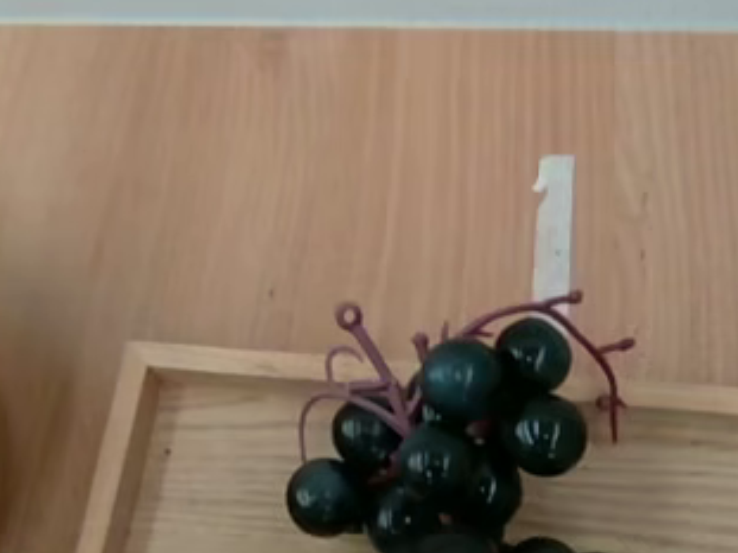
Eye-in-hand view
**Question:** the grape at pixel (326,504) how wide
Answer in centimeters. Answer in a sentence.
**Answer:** The real width of the grape at pixel (326,504) is roughly 2.0 cm.

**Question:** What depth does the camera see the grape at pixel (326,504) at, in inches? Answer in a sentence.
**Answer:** In camera coordinates, the grape at pixel (326,504) has a depth of 9.3 in.

